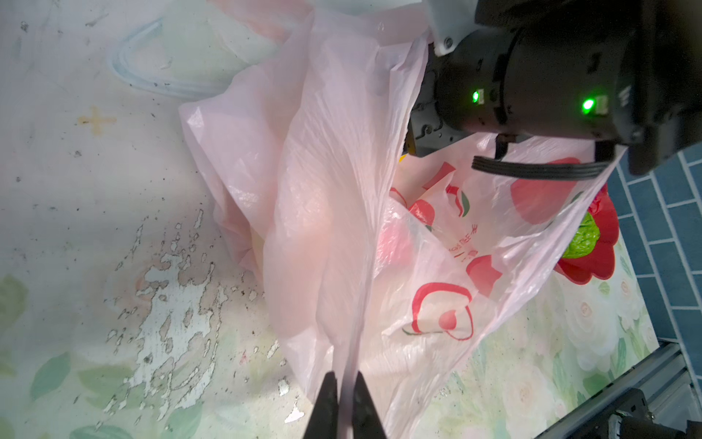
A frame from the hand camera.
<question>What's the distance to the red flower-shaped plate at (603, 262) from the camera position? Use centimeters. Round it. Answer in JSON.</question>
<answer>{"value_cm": 37}</answer>
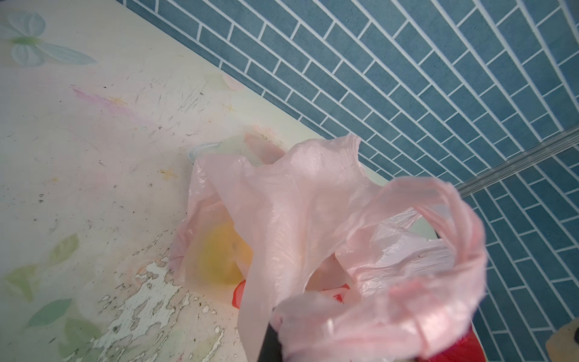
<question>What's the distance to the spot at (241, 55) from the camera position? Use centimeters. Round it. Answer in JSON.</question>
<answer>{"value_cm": 51}</answer>
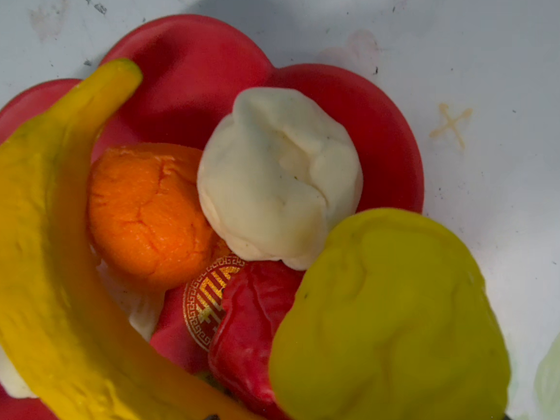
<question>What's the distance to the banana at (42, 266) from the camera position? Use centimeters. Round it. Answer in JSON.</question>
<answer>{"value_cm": 14}</answer>
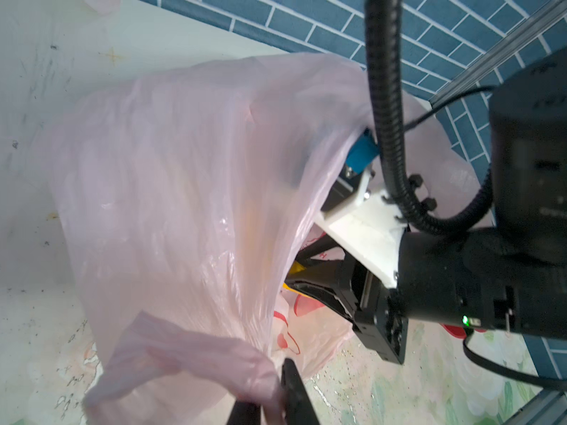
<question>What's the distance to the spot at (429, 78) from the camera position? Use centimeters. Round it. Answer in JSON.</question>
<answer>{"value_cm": 72}</answer>
